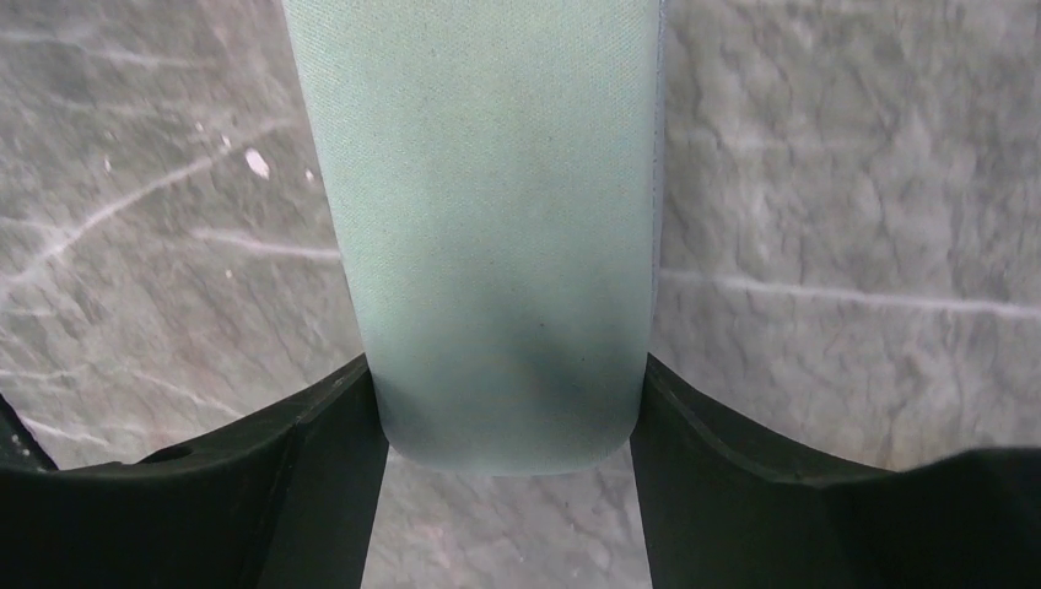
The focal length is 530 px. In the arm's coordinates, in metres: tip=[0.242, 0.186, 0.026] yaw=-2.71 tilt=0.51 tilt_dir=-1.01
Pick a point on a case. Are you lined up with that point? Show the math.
Case: at (492, 244)
Where the gripper would land: (509, 358)
Gap right in the image ≈ 0.001 m
Gap up in the image ≈ 0.043 m
Image right, in the arm's axes = (cos(yaw), sin(yaw)) = (cos(-2.71), sin(-2.71)) = (-0.908, -0.418)
Image up, in the arm's axes = (-sin(yaw), cos(yaw)) = (0.418, -0.908)
Move = gap right * image right + gap up * image up = 0.001 * (-0.908, -0.418) + 0.043 * (0.418, -0.908) = (0.017, -0.039) m
Goal = tip + move = (0.242, 0.186) + (0.017, -0.039) = (0.259, 0.147) m
Length of the move = sqrt(0.017^2 + (-0.039)^2) = 0.043 m
Lined up (within 0.02 m)? 0.043 >= 0.02, so no
